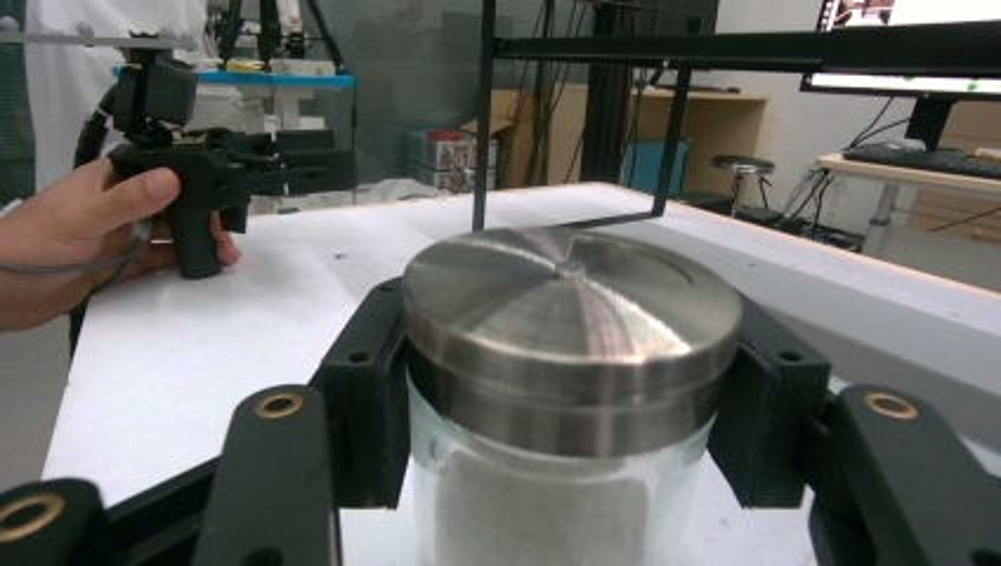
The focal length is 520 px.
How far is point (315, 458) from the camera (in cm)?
6.2
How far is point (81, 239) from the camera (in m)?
0.306
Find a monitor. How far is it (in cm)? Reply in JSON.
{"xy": [936, 90], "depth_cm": 127.9}
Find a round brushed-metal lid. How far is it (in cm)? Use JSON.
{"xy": [572, 324], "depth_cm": 7.8}
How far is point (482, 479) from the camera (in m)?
0.080
